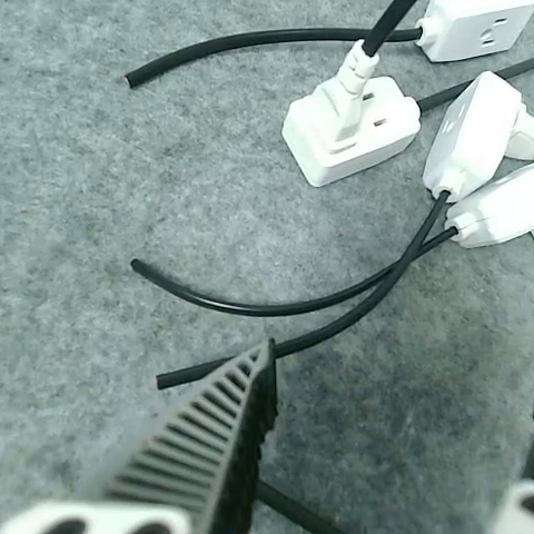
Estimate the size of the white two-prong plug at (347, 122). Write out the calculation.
Real size ≈ 5.2 cm
Opposite edges: (298, 164), (396, 83)
Size in pixels = √((396 - 298)² + (164 - 83)²) = 127 px
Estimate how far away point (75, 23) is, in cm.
19.4
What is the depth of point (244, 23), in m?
0.215
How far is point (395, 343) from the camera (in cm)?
19.0
